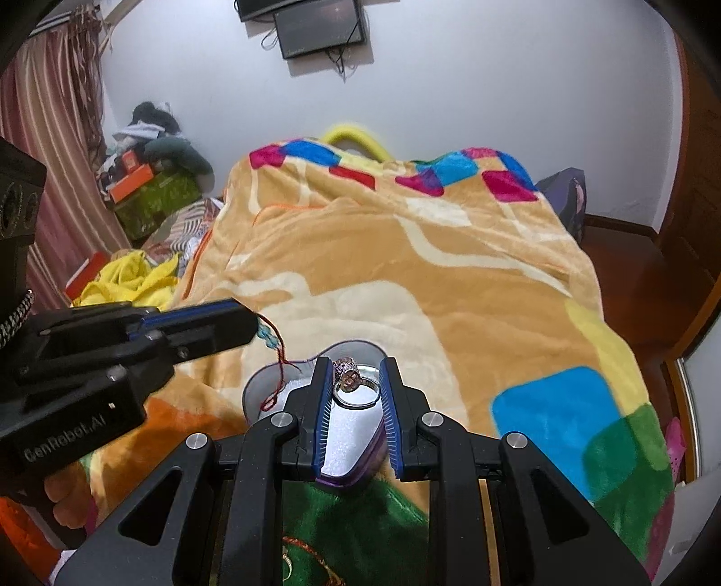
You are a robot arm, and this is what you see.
So which is further, the heart-shaped purple-rimmed silver tray located at column 355, row 432 or the point at column 501, row 111?
the point at column 501, row 111
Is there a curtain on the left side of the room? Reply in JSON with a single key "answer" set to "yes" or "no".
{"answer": "yes"}
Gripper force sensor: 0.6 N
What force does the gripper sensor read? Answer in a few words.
0.6 N
Tell me the distance from the camera to the orange patchwork fleece blanket located at column 405, row 280. In mm, please. A rough figure will do.
~251 mm
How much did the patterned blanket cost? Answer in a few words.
Can't tell from the photo.
Depth reading at the point at column 271, row 455? In mm, please. A rough figure will do.
~63 mm
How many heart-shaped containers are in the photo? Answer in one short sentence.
There is one heart-shaped container.
